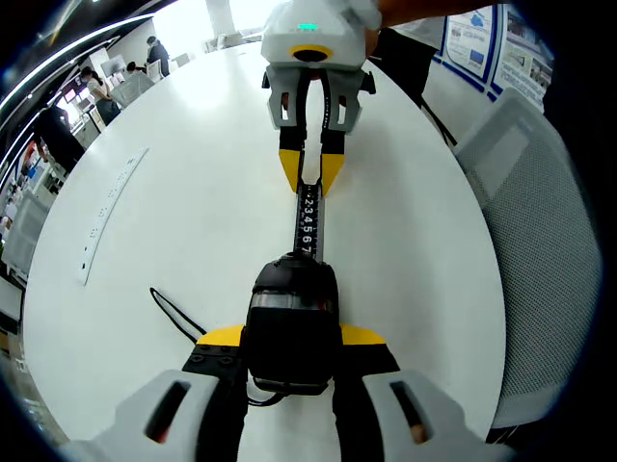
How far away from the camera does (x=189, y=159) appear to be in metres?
0.266

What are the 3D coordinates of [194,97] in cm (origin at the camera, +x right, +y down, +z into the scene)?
(-29.2, -38.7, 41.7)

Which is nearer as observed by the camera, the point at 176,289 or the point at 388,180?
the point at 176,289

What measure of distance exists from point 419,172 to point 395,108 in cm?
20.0

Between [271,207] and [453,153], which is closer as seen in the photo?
[271,207]

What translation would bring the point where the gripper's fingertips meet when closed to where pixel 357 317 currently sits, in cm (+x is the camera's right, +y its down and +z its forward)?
(4.5, 0.9, 3.9)

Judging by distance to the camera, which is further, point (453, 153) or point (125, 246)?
point (453, 153)

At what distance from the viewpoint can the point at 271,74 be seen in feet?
0.469

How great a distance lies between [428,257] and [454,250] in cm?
4.0

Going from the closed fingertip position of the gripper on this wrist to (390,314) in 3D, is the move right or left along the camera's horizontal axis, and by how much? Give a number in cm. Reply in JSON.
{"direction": "right", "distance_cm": 7.5}

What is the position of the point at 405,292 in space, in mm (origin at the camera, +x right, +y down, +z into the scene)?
(96, 51, 160)

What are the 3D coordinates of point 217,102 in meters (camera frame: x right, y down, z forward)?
(-0.187, -0.307, 0.369)

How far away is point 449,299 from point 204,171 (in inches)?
12.87

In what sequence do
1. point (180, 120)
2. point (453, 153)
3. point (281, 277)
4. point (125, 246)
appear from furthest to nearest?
point (180, 120), point (453, 153), point (125, 246), point (281, 277)

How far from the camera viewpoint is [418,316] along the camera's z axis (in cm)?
14.9

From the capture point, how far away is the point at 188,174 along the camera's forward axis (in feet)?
0.815

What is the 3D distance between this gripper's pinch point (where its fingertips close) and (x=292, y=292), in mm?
46

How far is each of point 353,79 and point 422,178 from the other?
0.516 ft

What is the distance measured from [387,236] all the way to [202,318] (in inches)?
7.49

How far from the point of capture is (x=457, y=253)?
17.2 centimetres

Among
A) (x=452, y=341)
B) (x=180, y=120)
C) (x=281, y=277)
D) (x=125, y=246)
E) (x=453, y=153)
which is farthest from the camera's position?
(x=180, y=120)

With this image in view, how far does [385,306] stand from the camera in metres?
0.156

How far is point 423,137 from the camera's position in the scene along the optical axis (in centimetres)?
26.9

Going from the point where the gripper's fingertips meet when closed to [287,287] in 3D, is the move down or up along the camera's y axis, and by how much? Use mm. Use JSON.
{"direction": "up", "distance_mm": 36}

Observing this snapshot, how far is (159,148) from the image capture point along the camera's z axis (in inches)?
11.76

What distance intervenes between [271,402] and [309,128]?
336 mm

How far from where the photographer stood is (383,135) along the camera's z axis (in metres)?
0.268
